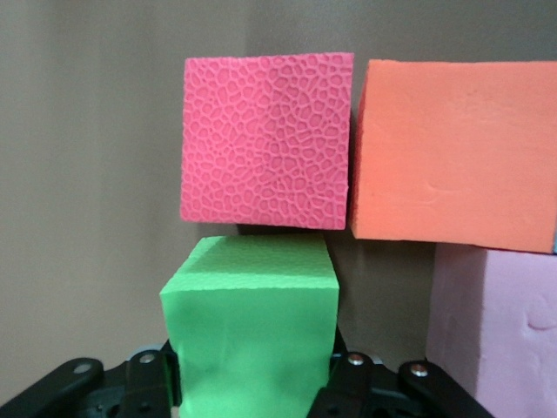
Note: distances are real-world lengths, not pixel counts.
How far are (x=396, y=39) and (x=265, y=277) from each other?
13.3cm

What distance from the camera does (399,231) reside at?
111 mm

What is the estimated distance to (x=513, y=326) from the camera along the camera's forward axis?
0.106 metres

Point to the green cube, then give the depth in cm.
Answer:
[251,327], 11.3 cm

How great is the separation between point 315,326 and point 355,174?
5.5 cm

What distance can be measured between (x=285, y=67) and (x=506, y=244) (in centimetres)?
9.2

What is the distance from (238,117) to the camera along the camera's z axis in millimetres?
119

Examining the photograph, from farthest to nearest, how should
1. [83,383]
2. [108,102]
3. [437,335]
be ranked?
[108,102], [437,335], [83,383]

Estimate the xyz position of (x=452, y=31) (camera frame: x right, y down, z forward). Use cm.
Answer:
(8.2, -8.6, 16.0)

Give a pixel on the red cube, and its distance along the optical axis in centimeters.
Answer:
(267,141), 11.7 centimeters

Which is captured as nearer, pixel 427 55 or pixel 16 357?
pixel 427 55

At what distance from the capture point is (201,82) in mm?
120

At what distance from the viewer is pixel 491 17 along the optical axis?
0.157 m

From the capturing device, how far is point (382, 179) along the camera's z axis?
0.111 meters

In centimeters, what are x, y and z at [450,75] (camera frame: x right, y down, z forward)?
(5.4, -4.4, 10.6)

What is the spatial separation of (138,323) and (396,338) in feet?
0.468

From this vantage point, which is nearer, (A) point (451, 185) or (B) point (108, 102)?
(A) point (451, 185)

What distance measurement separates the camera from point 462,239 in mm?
108

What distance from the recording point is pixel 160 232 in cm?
18.9
